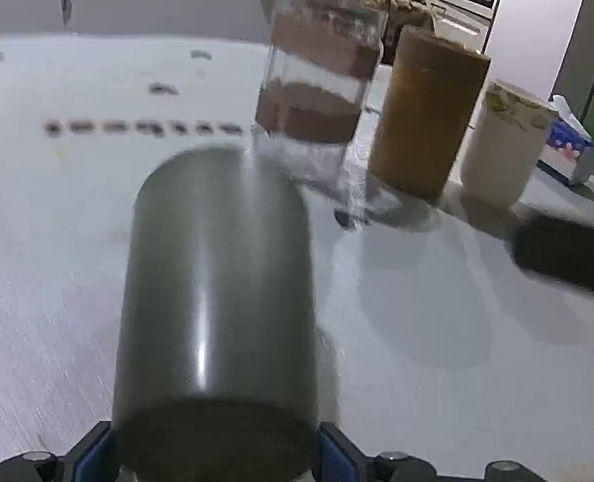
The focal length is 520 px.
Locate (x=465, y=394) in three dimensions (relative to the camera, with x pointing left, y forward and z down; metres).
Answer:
(-0.080, 0.222, 0.068)

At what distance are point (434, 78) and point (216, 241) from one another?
0.894ft

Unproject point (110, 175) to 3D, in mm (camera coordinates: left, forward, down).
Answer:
(115, 307, -43)

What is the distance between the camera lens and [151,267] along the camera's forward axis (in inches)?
5.30

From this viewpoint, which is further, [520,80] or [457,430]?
[520,80]

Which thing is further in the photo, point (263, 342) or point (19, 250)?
point (19, 250)

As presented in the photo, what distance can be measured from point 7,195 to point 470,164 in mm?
348

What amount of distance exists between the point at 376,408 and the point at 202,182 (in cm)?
11.7

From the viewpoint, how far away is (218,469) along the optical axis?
0.392 ft

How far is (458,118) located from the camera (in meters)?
0.37

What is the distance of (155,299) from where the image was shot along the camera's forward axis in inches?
5.00

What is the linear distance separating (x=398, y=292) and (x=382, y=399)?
3.21 inches

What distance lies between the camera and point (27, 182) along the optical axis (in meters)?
0.28

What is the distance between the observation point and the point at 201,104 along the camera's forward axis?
452mm

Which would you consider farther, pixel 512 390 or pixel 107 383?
pixel 512 390

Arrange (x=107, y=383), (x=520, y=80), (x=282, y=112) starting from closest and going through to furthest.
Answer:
(x=107, y=383)
(x=282, y=112)
(x=520, y=80)

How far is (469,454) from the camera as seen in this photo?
0.19 meters

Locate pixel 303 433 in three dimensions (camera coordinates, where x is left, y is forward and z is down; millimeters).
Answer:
(-2, 117, 46)

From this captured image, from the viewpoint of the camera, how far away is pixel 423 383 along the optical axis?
0.22m

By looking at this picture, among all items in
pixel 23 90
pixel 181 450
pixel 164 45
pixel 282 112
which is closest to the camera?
pixel 181 450

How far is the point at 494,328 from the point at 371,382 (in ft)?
0.33

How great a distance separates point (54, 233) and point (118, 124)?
162 millimetres

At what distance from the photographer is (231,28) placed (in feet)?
4.14
